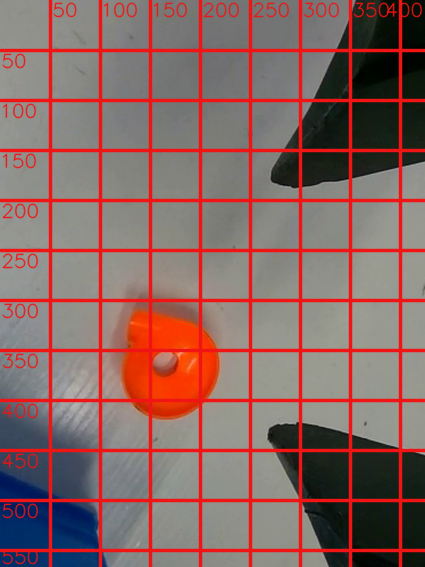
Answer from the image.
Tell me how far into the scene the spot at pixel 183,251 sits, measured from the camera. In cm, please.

about 22.5 centimeters

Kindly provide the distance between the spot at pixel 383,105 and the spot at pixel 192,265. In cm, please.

about 15.3 centimeters

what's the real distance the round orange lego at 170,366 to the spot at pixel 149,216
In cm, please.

about 7.4 centimeters

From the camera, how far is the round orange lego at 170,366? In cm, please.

about 22.5 centimeters

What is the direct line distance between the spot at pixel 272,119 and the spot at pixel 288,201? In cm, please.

about 4.4 centimeters

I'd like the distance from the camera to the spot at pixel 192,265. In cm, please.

about 22.7 centimeters

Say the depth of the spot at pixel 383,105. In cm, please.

about 8.2 centimeters

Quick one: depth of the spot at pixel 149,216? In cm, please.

about 21.6 centimeters

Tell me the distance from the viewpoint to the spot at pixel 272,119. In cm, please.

about 23.6 centimeters

